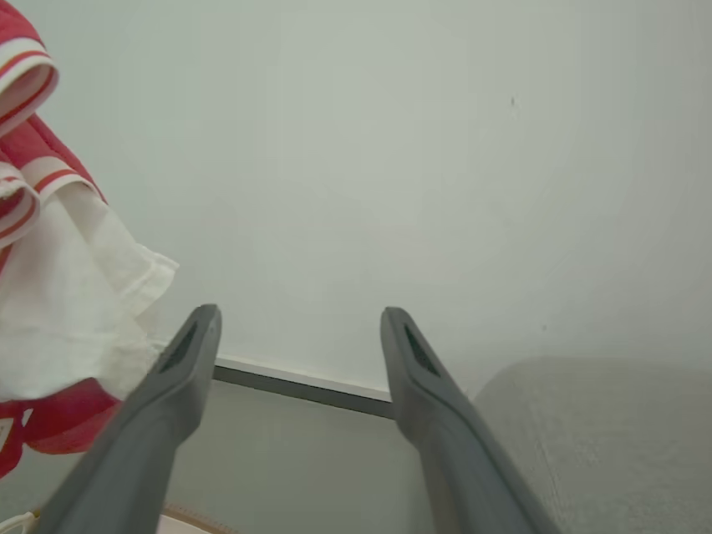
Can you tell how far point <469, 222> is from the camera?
665 millimeters, roughly.
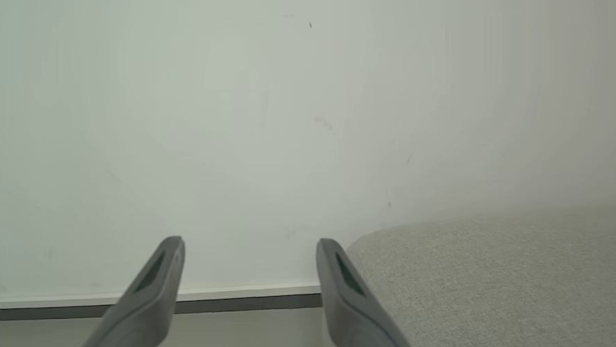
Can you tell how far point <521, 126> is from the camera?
681 millimeters, roughly.
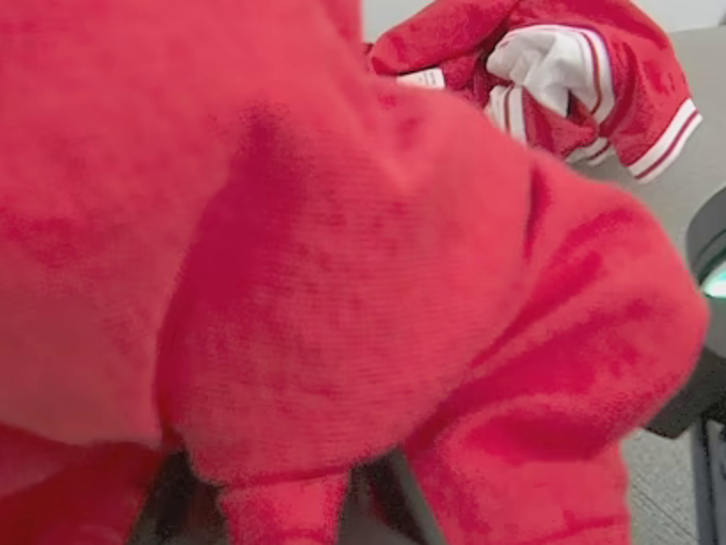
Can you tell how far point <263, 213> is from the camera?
76 millimeters, roughly.
